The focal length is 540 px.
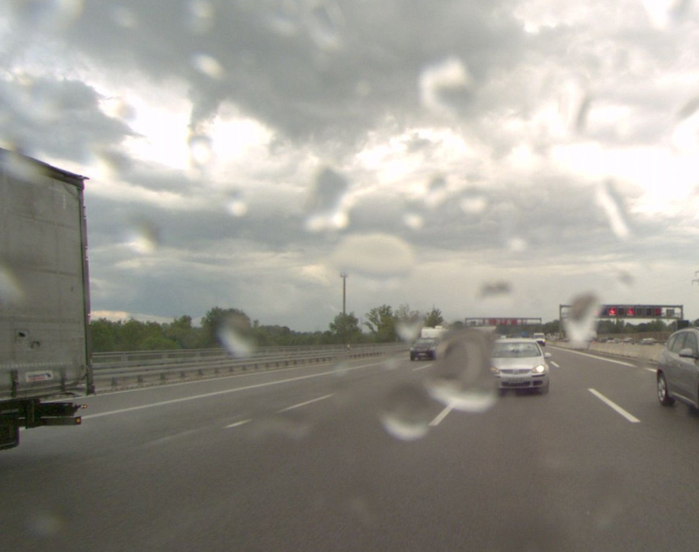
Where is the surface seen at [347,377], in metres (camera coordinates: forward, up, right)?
(24.32, -4.43, 0.20)

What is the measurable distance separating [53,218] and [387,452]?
5547mm

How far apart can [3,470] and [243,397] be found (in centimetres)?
898

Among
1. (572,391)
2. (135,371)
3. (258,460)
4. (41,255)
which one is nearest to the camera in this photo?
(258,460)

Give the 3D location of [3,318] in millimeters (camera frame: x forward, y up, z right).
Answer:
(8197, -601, -3916)

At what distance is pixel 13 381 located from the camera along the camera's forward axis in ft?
26.8

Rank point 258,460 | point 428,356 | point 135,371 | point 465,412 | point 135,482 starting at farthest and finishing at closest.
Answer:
1. point 428,356
2. point 135,371
3. point 465,412
4. point 258,460
5. point 135,482

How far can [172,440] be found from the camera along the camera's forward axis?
1038 cm

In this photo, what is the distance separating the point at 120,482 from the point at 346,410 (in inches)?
238

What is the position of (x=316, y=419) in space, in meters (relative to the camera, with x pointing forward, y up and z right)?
(11.78, -3.03, -0.54)

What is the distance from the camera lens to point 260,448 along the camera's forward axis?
29.7ft

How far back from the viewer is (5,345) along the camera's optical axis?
8.15 metres

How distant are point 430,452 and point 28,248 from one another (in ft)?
19.2

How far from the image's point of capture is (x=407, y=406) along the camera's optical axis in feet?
42.4

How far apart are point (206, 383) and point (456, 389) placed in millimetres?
11211

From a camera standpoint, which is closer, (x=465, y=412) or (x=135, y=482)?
(x=135, y=482)

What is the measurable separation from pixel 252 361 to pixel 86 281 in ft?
74.0

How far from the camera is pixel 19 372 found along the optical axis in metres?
8.25

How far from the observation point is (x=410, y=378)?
72.4 feet

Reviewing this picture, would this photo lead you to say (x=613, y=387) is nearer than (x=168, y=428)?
No

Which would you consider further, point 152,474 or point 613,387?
point 613,387

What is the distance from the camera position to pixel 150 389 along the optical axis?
22.3 meters

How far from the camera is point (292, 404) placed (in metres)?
14.9
